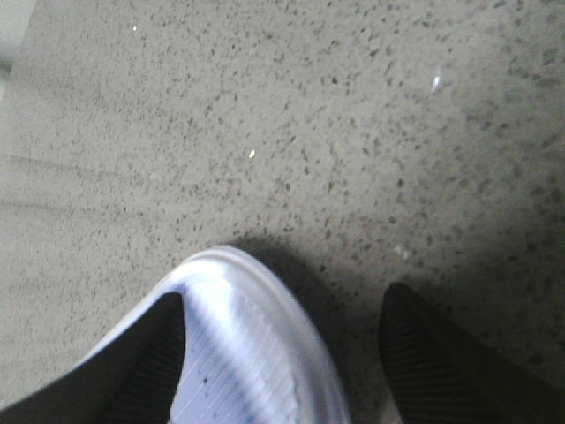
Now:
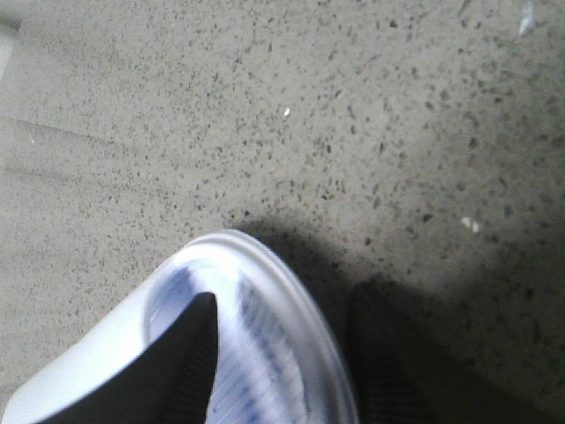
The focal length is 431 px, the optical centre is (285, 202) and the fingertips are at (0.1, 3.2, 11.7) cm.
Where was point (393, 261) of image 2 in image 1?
[343, 285]
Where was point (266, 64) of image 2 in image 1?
[233, 111]
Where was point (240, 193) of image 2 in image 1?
[215, 227]
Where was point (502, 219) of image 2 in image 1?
[425, 247]
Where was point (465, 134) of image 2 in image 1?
[394, 175]
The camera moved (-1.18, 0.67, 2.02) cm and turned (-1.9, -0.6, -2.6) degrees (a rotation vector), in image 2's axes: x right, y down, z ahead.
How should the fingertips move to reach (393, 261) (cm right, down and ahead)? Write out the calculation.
In image 1: (343, 285)
Lens distortion: small
With the camera's turn undone = (343, 285) rotated by (1.9, 0.6, 2.6) degrees = (344, 273)
Disparity in x = 344 − 393 = -49 px
Pixels from centre = 344 − 285 = 59 px
Depth = (focal length × move right − pixels from centre × move ahead) / disparity = (431 × (-1.18) − 59 × 2.02) / (-49) = (-508.58 − 119.18) / (-49) = -627.76 / (-49) = 12.8 cm
Right of the camera = (x − centre x) × depth / focal length = (393 − 285) × 12.8 / 431 = 3.2 cm
Down from the camera = (y − centre y) × depth / focal length = (261 − 202) × 12.8 / 431 = 1.8 cm
Offset = (right, down, depth) − fingertips = (3.2, 1.8, 12.8) − (0.1, 3.2, 11.7) = (3.1, -1.4, 1.1) cm
Is that point where the fingertips would close? maybe
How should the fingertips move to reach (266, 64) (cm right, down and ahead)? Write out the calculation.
In image 1: (233, 111)
Lens distortion: small
With the camera's turn undone = (233, 111) rotated by (1.9, 0.6, 2.6) degrees = (242, 94)
Disparity in y = 94 − 64 = 30 px
Pixels from centre = 94 − 202 = -108 px
Depth = (focal length × move down − pixels from centre × move ahead) / disparity = (431 × 0.67 − (-108) × 2.02) / 30 = (288.77 − (-218.16)) / 30 = 506.93 / 30 = 16.9 cm
Right of the camera = (x − centre x) × depth / focal length = (266 − 285) × 16.9 / 431 = -0.7 cm
Down from the camera = (y − centre y) × depth / focal length = (64 − 202) × 16.9 / 431 = -5.4 cm
Offset = (right, down, depth) − fingertips = (-0.7, -5.4, 16.9) − (0.1, 3.2, 11.7) = (-0.8, -8.6, 5.2) cm
Is that point where the fingertips would close? no
